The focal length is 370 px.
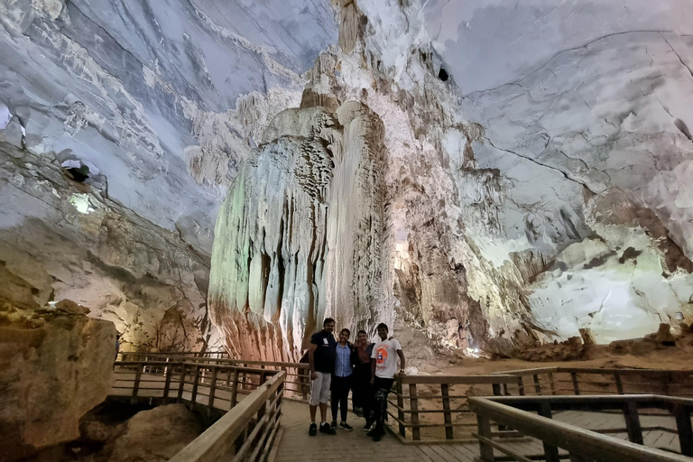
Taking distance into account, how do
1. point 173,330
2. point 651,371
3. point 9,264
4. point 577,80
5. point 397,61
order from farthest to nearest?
1. point 173,330
2. point 9,264
3. point 397,61
4. point 577,80
5. point 651,371

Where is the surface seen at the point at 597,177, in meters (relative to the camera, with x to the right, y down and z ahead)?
(5.35, -1.14, 7.97)

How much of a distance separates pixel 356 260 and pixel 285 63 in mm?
6041

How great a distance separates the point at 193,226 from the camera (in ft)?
49.0

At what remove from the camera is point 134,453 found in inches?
212

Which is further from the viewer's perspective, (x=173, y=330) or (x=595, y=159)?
(x=173, y=330)

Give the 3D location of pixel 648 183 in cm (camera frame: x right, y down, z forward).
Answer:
(589, -92, 731)

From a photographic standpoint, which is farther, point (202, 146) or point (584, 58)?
point (202, 146)

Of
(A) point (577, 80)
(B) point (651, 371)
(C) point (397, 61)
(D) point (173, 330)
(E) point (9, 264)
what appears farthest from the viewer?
(D) point (173, 330)

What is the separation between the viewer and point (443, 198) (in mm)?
12031

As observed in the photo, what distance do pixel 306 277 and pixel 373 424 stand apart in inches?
149

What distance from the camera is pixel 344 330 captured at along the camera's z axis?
4270 millimetres

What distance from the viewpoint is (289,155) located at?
8.30 m

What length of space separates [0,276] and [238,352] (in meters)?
7.66

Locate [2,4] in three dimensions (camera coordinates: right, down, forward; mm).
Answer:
(-7170, -4708, 7797)

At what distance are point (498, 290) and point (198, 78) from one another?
36.3 feet

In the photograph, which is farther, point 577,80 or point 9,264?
point 9,264

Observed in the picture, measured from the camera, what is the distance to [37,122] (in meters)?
10.9

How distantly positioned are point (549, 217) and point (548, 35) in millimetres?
4478

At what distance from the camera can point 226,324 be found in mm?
8859

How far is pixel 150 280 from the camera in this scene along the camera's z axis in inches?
543

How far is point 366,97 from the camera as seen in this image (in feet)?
34.0

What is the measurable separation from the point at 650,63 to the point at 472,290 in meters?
9.76
